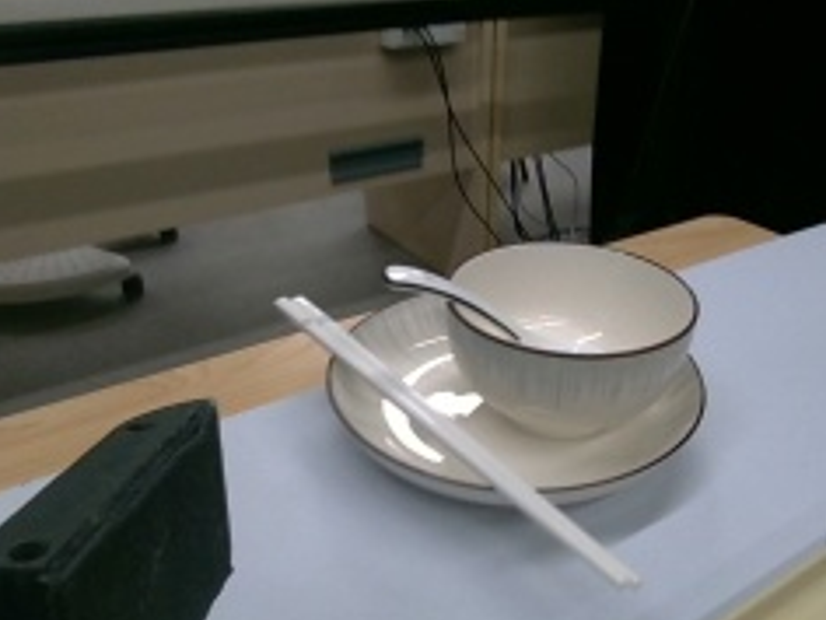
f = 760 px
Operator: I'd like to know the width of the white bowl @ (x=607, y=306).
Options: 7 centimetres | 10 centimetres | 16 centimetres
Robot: 10 centimetres
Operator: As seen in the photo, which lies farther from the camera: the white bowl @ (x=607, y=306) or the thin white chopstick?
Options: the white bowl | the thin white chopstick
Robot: the white bowl
